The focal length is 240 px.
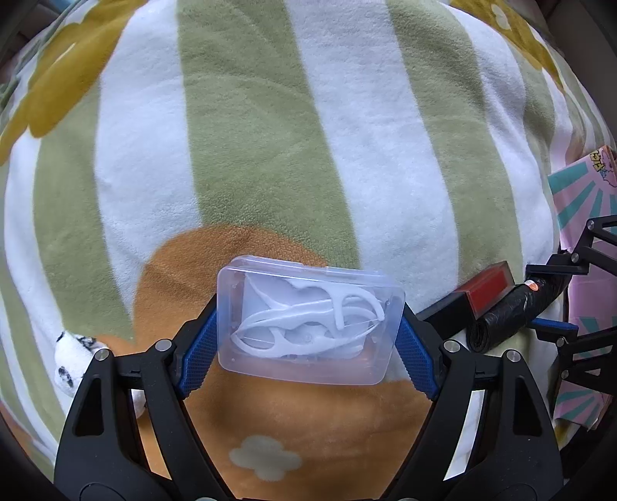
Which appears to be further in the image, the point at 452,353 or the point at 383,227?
the point at 383,227

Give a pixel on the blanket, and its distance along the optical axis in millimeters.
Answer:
[247,154], 115 millimeters

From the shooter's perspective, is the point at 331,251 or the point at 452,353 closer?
the point at 452,353

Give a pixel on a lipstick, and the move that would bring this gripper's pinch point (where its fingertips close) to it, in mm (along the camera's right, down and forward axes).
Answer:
(469, 299), offset (93, -1, -18)

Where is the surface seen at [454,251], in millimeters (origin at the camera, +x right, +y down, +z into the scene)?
(87, 6, 124)

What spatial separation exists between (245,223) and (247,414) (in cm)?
10.8

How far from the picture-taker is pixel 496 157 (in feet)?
0.424

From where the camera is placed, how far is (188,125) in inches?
4.39

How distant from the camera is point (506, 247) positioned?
127 millimetres

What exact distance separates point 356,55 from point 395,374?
20.1 cm

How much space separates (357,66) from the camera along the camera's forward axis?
117mm

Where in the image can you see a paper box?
[579,200]

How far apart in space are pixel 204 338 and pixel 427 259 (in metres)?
0.121

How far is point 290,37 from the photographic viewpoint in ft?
0.362

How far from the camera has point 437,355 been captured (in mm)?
77

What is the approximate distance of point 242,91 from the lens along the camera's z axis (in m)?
0.114

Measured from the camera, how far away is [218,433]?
0.333 feet

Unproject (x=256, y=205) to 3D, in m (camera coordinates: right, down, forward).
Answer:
(-0.026, -0.018, 0.115)

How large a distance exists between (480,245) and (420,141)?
0.077m

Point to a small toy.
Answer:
(75, 362)
